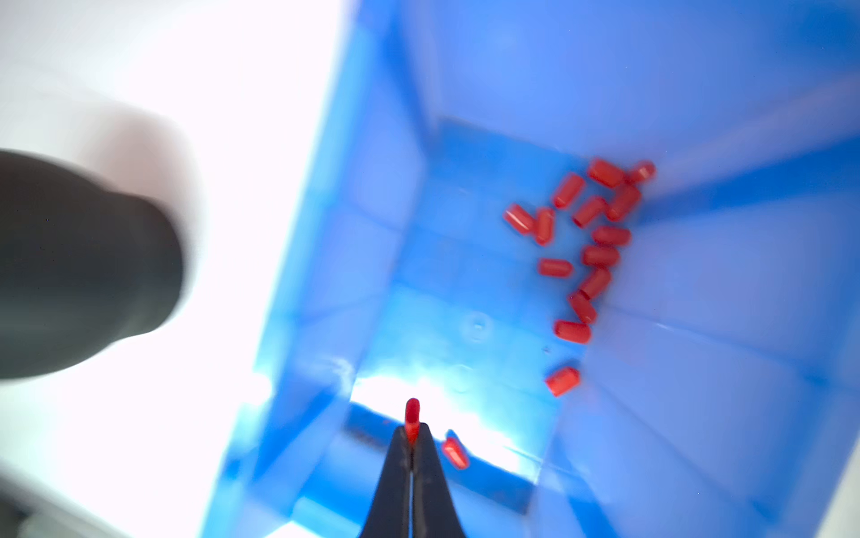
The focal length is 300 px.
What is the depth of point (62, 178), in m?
0.160
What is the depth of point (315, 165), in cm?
10.7
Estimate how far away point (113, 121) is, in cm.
23.5
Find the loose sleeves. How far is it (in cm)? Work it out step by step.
Pixel: (601, 255)
Endpoints: (582, 255), (619, 258)
Size in pixels = sqrt((619 - 582)^2 + (258 - 255)^2) = 37 px
Real size ≈ 2.0 cm
Depth = focal length * real size / size in pixels = 300 * 2.0 / 37 = 16.2 cm
